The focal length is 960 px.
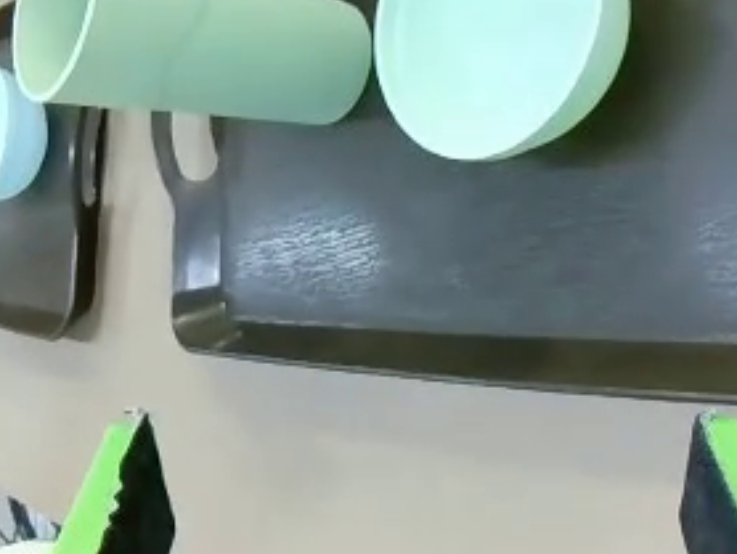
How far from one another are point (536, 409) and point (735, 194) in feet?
0.41

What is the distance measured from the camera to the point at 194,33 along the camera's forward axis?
395 millimetres

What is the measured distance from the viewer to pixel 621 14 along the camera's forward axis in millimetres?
324

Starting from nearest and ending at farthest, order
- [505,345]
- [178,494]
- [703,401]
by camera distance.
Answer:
[703,401] < [505,345] < [178,494]

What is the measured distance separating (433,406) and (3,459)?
54.6 centimetres

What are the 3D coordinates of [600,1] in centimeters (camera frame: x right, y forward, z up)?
(7.8, 30.8, 9.2)

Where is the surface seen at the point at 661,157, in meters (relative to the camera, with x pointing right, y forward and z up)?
(0.112, 0.354, 0.044)

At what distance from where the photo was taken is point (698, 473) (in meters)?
0.13

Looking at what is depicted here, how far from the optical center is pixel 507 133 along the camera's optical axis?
0.35 meters

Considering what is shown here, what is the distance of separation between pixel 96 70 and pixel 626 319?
0.23 metres

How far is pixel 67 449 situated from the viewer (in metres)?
0.73

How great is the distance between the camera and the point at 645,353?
35.3 centimetres

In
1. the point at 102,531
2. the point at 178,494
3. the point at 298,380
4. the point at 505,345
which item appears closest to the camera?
the point at 102,531

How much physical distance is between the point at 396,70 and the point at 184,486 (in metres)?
0.33

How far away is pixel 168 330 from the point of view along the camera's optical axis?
0.62m

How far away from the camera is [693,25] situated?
1.129ft

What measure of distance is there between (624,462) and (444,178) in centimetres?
15.3

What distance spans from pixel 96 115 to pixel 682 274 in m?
0.49

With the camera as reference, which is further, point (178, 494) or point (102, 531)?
point (178, 494)

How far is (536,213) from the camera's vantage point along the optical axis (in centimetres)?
39.9

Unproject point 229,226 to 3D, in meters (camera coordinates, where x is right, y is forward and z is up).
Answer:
(-0.082, 0.563, 0.029)

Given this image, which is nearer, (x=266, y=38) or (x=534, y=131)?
(x=534, y=131)

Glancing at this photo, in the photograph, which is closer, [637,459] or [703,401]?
[703,401]
